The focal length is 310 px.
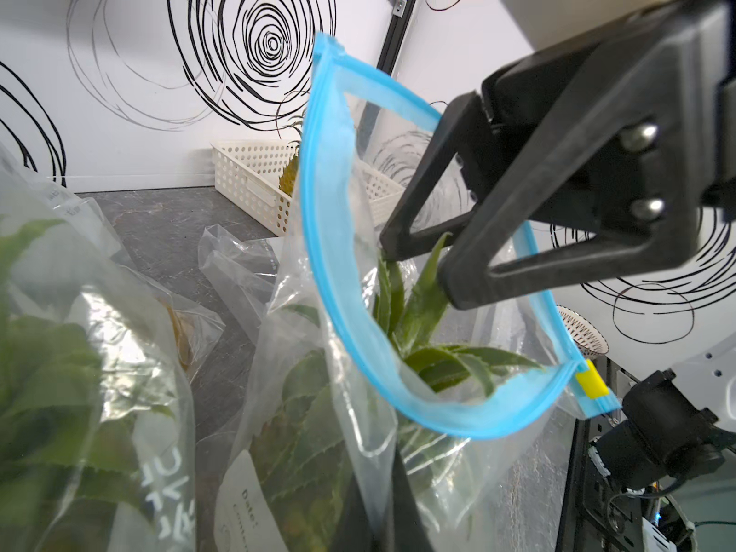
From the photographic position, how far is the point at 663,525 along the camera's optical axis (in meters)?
0.375

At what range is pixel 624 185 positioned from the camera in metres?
0.093

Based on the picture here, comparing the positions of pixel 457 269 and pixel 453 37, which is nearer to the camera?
pixel 457 269

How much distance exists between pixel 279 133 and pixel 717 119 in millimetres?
717

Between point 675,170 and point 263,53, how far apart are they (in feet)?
2.161

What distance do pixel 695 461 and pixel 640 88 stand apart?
1.417 ft

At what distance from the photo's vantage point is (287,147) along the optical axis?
0.704 metres

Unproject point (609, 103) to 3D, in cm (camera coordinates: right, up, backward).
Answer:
(6.2, 4.1, -7.7)

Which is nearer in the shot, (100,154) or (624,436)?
(624,436)

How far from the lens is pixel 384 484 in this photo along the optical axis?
0.071 m

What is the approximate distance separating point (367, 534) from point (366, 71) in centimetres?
14.5

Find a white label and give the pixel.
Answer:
(250, 497)

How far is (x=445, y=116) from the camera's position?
14.9cm

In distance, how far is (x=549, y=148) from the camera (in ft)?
0.274

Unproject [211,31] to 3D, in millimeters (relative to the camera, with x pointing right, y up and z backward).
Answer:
(-244, 358, -495)

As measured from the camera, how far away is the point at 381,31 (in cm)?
73.2

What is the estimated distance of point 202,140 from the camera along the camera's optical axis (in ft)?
1.888

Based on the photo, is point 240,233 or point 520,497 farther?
point 240,233
